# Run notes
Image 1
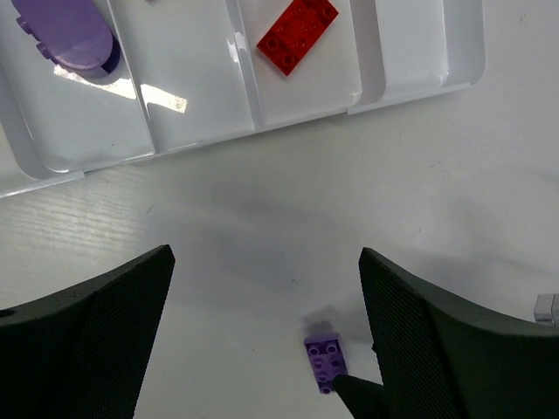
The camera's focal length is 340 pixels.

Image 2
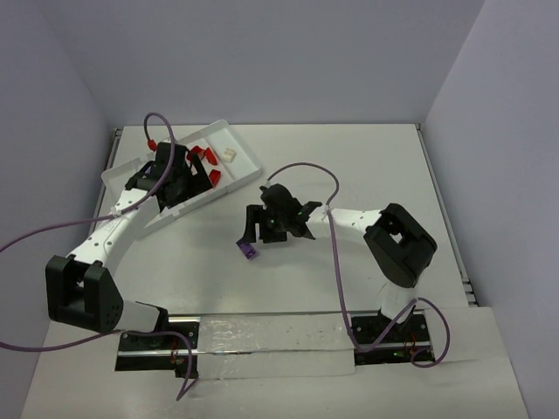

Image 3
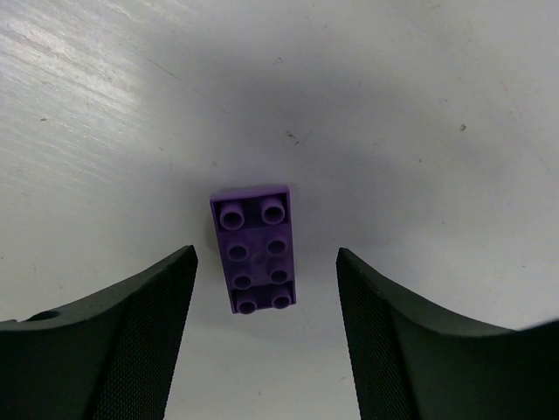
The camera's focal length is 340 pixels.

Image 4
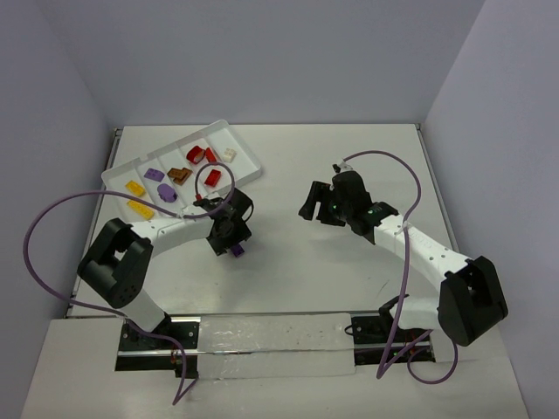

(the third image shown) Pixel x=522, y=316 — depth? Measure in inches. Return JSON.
{"answer_in": 8.9}
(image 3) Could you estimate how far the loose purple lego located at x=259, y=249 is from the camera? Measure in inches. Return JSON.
{"answer_in": 5.8}
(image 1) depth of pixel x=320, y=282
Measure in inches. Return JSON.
{"answer_in": 12.9}
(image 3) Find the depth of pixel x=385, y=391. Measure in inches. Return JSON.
{"answer_in": 3.2}
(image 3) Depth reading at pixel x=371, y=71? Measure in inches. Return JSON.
{"answer_in": 5.2}
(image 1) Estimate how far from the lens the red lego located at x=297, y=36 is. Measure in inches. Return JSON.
{"answer_in": 10.0}
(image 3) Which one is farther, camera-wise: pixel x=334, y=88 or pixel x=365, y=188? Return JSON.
{"answer": "pixel x=365, y=188"}
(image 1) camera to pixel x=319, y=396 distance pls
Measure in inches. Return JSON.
{"answer_in": 14.1}
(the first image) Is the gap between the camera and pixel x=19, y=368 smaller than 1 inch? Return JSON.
{"answer": false}
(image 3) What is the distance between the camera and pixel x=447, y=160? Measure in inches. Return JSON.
{"answer_in": 6.2}
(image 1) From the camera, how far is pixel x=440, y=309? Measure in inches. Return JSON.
{"answer_in": 3.2}
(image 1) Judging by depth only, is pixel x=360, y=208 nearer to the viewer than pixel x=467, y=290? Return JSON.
{"answer": true}
